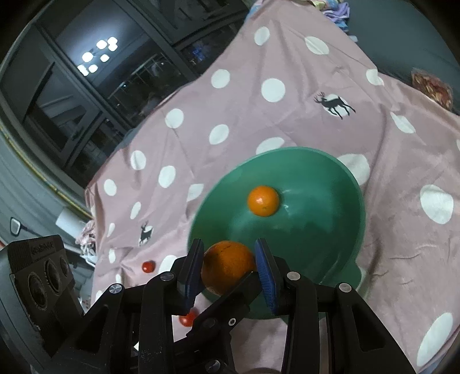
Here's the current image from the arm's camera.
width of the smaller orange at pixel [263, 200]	4.8 cm
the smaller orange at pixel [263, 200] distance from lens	24.6 cm
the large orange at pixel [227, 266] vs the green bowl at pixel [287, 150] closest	the large orange
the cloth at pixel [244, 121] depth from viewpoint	44.7 cm
